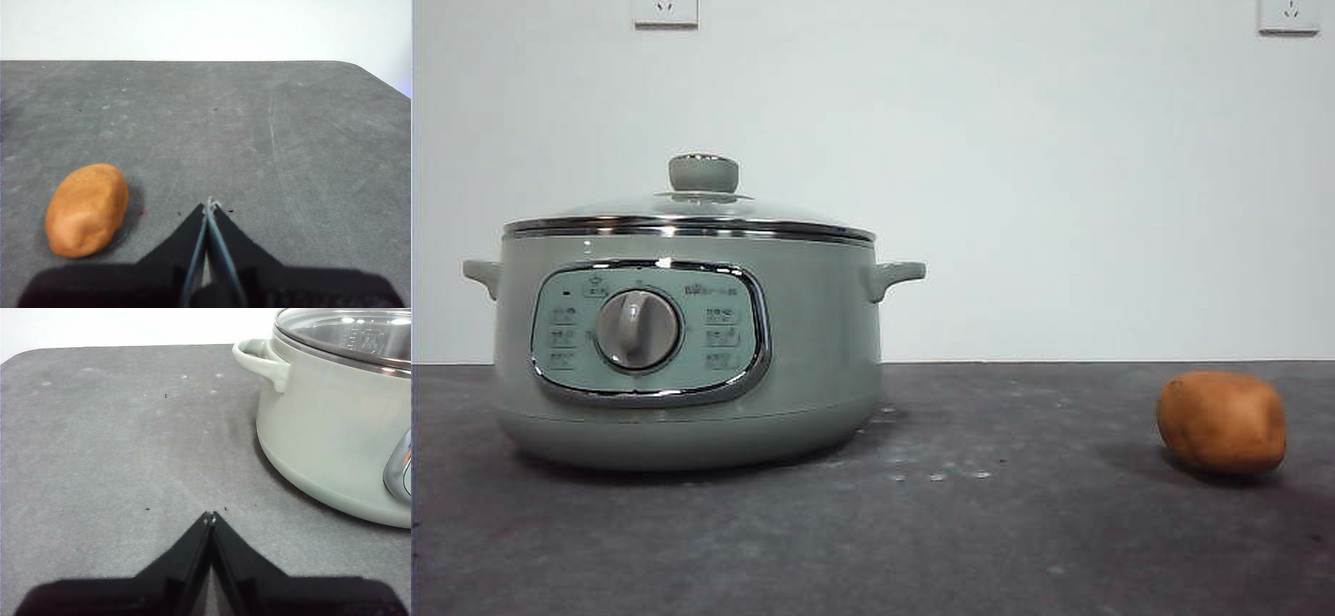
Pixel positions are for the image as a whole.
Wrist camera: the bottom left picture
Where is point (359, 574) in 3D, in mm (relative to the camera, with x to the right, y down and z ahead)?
(111, 83, 218)

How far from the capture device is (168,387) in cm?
49.7

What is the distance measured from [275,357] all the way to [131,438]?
207mm

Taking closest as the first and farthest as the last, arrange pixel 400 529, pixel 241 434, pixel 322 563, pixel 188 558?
pixel 188 558, pixel 322 563, pixel 400 529, pixel 241 434

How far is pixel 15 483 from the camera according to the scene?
0.995ft

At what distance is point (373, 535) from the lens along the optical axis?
245mm

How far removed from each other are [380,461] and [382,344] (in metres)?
0.212

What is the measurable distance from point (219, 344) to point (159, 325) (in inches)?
5.87

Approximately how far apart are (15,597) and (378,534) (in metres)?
0.284

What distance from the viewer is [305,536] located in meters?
0.246

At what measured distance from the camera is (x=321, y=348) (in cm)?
19.9

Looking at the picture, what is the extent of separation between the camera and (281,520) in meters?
0.259

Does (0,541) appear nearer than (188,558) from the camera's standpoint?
No

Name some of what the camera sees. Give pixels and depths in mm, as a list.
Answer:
- pot (334, 429): 209 mm

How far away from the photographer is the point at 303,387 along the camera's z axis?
0.219 metres

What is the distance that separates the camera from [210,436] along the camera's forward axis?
14.66 inches

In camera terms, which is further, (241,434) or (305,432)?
(241,434)

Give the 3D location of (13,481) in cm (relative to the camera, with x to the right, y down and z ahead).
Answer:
(-20.4, 2.1, 30.4)
